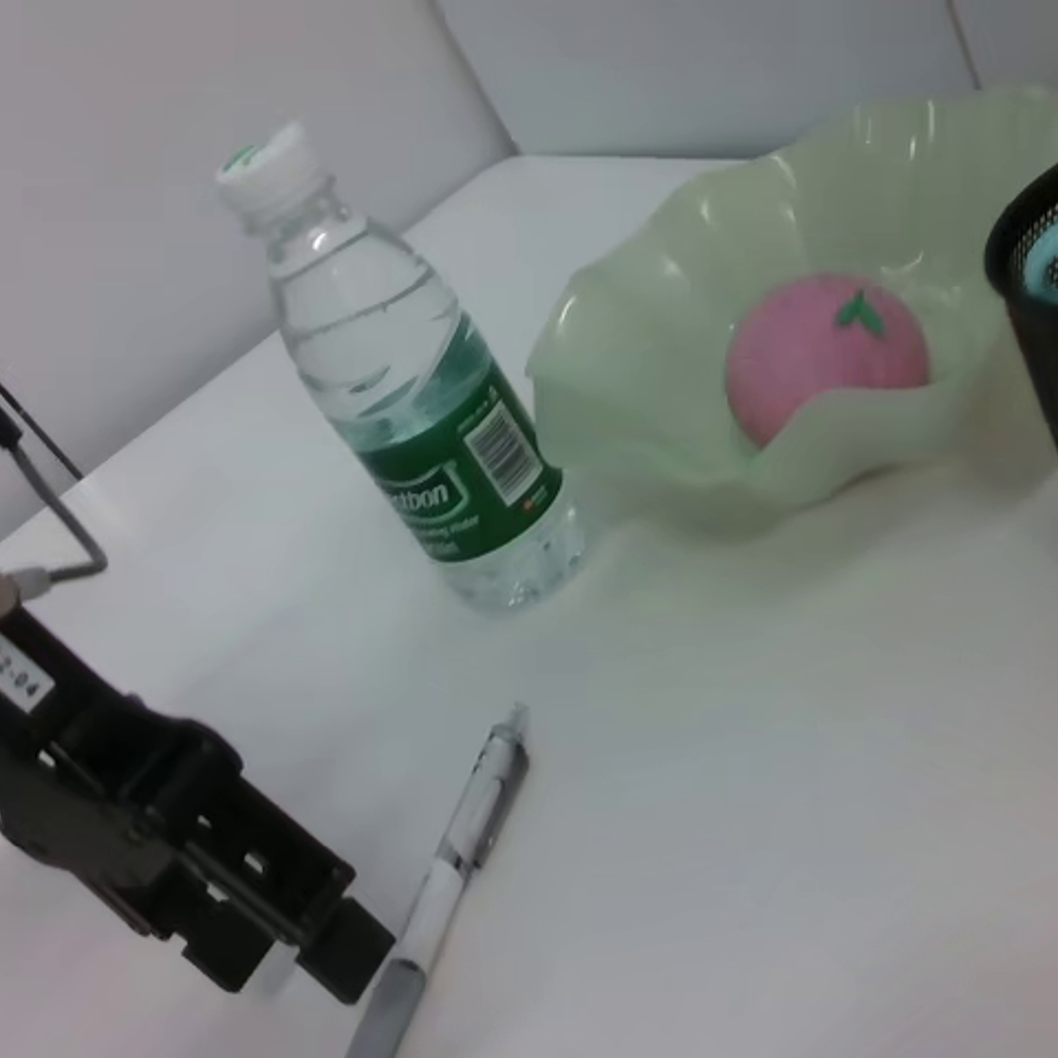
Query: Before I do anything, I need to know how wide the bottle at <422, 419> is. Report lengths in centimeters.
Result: 5.8cm
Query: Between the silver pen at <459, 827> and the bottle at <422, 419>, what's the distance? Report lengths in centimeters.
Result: 13.2cm
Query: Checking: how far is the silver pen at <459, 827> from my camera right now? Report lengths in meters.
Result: 0.396m
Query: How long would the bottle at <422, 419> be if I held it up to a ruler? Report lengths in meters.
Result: 0.178m
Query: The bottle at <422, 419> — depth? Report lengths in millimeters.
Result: 437mm
